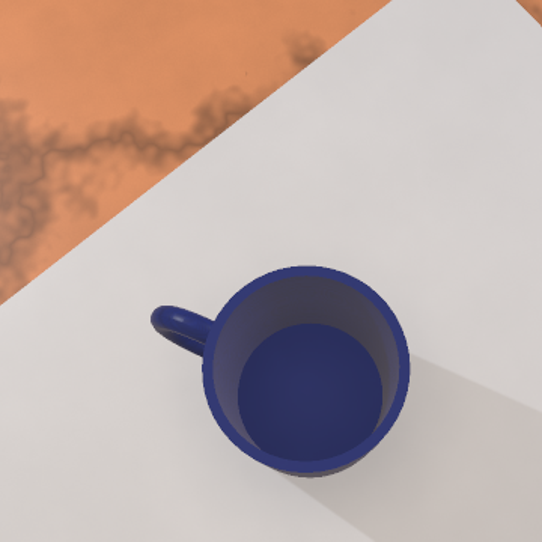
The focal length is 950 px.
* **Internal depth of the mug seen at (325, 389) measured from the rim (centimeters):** 9.2
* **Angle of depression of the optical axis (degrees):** 76
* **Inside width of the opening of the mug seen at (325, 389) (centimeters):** 6.9
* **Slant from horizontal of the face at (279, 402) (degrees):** 0
